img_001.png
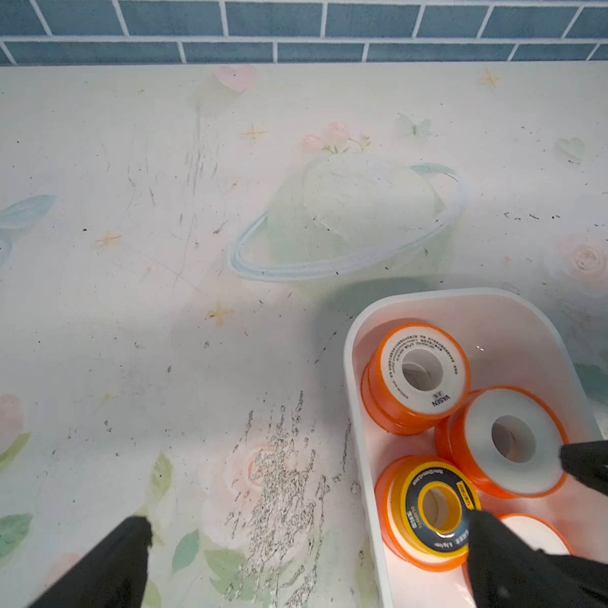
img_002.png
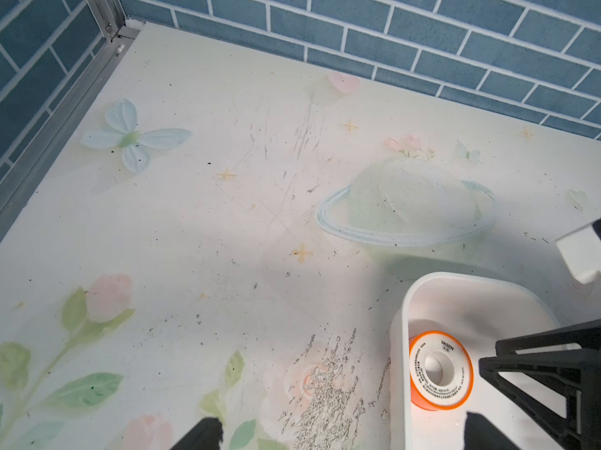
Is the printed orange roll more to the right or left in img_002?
right
